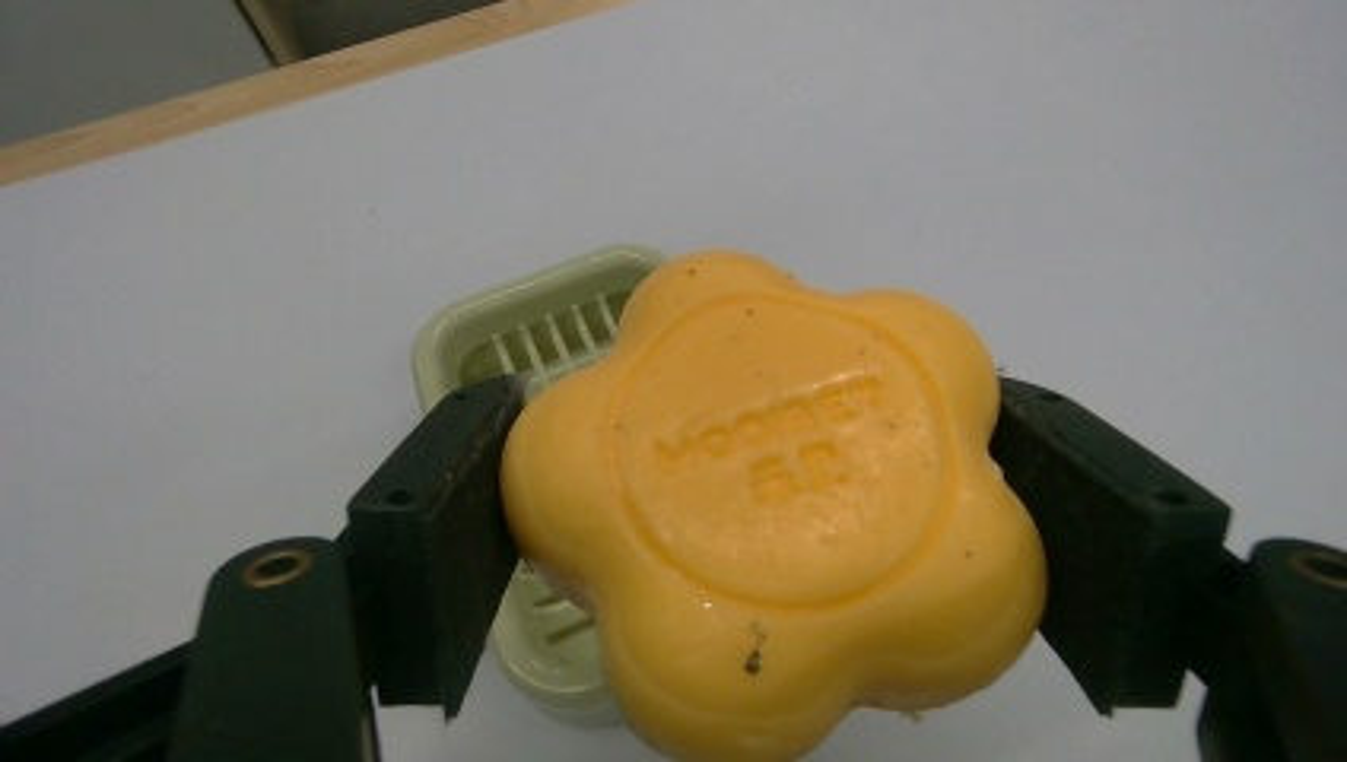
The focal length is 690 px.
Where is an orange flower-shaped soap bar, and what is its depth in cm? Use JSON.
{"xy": [764, 506], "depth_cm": 7.0}
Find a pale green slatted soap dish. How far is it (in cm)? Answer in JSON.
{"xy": [532, 328], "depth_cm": 21.7}
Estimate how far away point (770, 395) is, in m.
0.075
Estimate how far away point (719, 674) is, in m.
0.063
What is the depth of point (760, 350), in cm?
7.8
